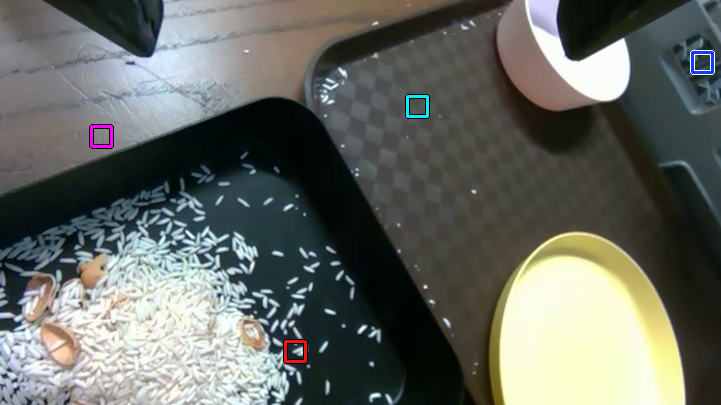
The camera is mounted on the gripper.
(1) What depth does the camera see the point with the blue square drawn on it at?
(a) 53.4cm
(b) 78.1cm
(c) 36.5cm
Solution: c
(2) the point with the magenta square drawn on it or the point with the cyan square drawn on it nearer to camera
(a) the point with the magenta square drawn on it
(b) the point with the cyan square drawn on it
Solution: a
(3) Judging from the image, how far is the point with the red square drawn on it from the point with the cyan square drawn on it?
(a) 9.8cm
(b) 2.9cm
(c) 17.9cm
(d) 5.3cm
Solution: c
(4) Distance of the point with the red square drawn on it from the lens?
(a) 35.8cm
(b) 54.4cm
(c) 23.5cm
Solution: c
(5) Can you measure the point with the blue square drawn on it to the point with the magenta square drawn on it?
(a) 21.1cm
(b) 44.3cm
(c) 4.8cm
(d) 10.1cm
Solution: b
